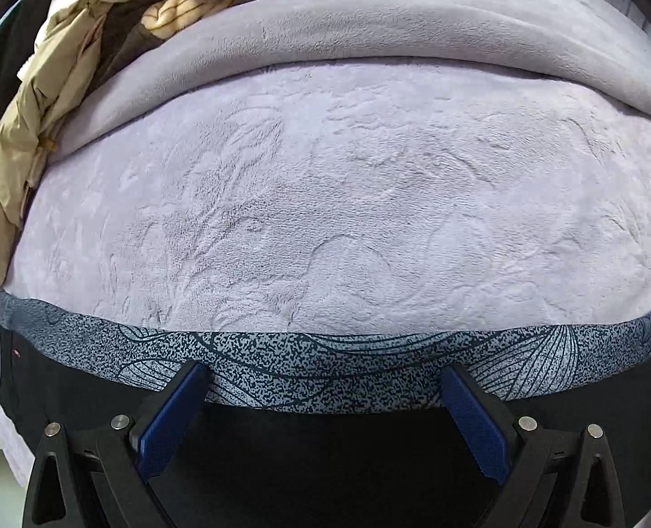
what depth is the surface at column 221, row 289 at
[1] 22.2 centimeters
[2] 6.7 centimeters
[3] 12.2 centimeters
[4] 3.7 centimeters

[3]

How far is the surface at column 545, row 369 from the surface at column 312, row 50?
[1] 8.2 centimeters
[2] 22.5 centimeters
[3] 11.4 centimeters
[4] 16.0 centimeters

[2]

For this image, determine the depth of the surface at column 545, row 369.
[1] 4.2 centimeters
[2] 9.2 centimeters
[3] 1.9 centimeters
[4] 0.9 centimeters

[2]

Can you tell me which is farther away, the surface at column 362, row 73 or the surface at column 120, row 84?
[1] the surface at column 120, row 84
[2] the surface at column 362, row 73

[1]

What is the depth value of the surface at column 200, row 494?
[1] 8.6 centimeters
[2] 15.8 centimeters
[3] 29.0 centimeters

[1]

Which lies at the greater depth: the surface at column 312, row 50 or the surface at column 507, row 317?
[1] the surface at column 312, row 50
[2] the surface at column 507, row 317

[1]

